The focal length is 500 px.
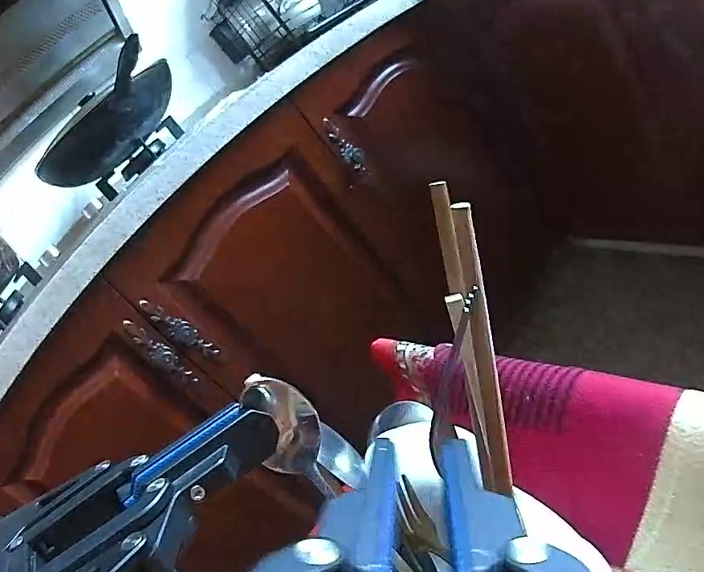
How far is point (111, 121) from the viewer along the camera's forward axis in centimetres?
74.1

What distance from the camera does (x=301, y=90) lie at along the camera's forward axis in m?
0.766

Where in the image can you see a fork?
(422,523)

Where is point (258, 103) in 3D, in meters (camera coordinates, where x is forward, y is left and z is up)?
(0.712, 0.146, 0.278)

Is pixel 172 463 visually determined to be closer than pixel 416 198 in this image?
Yes

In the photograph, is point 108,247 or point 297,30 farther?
point 297,30

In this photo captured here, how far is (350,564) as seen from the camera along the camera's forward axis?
74mm

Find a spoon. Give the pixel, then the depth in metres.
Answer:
[290,431], 0.176 metres

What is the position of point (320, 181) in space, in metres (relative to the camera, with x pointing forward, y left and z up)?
(0.805, 0.053, 0.172)

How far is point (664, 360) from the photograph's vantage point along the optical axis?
796mm

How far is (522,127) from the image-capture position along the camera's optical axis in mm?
982

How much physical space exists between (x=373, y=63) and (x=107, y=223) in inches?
20.87

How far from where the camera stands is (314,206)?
803 millimetres

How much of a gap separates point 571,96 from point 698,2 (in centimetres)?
33.9

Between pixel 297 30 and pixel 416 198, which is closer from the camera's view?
pixel 416 198

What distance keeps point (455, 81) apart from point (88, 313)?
79.3cm

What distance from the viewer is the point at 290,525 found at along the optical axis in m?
0.821

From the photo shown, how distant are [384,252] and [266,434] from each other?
28.93 inches

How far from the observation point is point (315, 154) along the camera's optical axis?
79.3cm
